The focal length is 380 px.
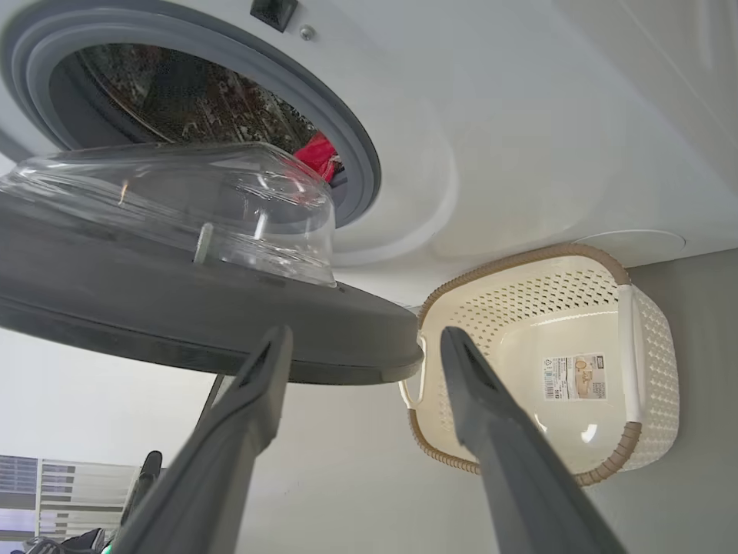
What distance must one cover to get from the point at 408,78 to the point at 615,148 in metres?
0.146

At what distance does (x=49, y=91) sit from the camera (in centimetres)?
28.3

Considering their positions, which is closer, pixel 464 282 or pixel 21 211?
pixel 21 211

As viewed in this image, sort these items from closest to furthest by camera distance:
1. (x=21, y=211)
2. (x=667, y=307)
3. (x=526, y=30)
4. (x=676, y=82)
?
(x=21, y=211), (x=526, y=30), (x=676, y=82), (x=667, y=307)

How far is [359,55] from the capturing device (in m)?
0.233

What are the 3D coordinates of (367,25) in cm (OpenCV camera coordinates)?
(0.0, -13.1, 19.4)

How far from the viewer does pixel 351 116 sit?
0.292 metres

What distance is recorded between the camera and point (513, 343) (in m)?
0.575

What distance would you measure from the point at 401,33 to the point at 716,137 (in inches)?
10.23

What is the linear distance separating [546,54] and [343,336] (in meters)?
0.179

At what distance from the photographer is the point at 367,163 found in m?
0.340

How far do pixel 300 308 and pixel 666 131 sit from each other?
24.6 cm

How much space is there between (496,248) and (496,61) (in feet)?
0.886

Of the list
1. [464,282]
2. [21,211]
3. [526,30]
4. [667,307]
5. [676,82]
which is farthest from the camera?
[464,282]

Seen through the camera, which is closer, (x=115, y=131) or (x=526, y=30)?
(x=526, y=30)

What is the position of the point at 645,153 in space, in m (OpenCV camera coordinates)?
(0.184, -0.082, 0.253)

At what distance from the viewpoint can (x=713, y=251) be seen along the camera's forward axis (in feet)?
1.220

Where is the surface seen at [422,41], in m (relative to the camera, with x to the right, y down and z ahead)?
(0.028, -0.124, 0.198)

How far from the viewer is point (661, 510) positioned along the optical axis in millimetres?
377

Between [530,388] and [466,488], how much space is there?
0.195 metres

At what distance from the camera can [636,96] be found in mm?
213

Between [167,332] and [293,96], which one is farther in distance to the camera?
[293,96]

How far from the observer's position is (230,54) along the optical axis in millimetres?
244
